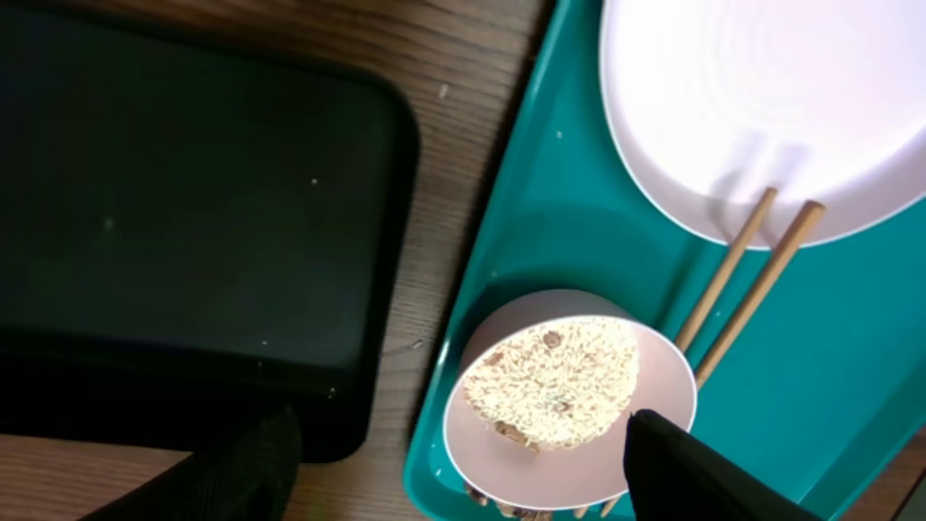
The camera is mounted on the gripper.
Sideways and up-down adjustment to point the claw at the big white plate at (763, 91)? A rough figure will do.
right 0.13 m and up 0.05 m

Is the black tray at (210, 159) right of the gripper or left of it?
left

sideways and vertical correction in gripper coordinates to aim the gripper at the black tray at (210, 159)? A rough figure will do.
left 0.11 m and up 0.02 m

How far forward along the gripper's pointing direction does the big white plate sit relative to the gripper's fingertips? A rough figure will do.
0.14 m

